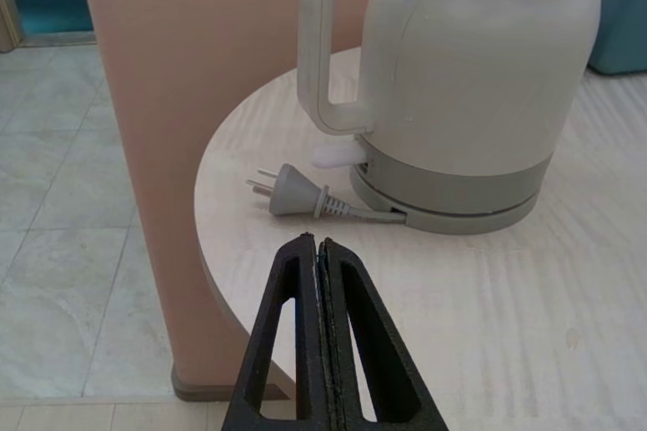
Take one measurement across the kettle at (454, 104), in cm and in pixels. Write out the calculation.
Real size ≈ 17.0 cm
Edges: (301, 104), (570, 104)
Size in the image = 570 - 301 = 269 px
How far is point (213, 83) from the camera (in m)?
0.723
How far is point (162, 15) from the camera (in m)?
0.662
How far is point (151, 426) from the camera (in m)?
1.162
